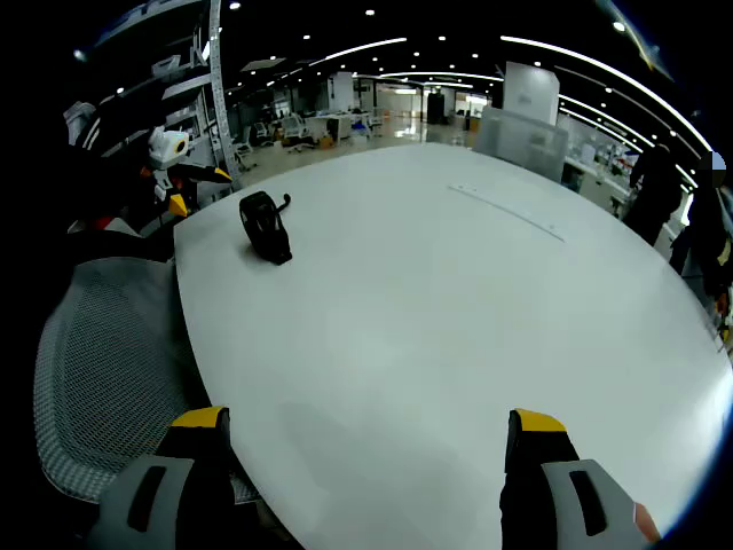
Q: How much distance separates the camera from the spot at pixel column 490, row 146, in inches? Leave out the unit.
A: 34.0
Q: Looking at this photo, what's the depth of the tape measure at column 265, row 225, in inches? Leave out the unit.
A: 12.2
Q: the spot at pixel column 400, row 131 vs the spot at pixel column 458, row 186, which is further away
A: spot at pixel column 400, row 131
